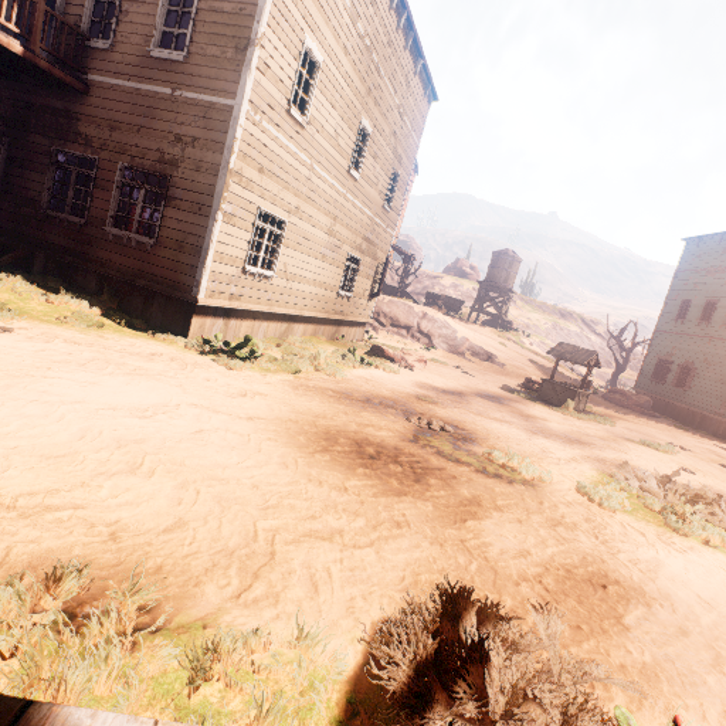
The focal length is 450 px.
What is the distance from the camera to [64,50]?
1058 centimetres

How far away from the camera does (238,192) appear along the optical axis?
9.93 m

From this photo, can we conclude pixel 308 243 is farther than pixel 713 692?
Yes

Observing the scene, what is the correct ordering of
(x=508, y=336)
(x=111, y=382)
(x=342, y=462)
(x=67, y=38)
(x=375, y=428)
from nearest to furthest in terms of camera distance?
(x=342, y=462) → (x=111, y=382) → (x=375, y=428) → (x=67, y=38) → (x=508, y=336)

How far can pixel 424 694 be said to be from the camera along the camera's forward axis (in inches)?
83.5

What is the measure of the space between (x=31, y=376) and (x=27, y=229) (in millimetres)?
7644

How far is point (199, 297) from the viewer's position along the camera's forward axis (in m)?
9.77

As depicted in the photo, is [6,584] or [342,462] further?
[342,462]

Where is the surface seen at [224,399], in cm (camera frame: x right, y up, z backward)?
(-203, -53, -682)

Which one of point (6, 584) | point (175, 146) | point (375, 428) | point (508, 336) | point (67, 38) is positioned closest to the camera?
point (6, 584)

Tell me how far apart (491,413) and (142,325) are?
337 inches

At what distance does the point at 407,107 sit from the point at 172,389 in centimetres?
1554

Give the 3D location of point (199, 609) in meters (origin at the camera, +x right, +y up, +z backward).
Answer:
(-0.96, -1.46, -2.75)

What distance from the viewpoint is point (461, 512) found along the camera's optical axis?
199 inches

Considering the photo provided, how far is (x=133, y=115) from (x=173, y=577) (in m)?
10.5

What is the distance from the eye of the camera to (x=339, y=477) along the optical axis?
512 cm

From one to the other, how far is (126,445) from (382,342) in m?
18.6

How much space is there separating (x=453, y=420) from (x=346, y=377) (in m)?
2.84

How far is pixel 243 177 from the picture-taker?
32.6 feet

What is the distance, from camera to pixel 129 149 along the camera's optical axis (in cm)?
1015

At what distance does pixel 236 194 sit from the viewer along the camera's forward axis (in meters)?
9.89

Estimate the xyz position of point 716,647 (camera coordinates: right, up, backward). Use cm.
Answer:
(299, -239, -371)
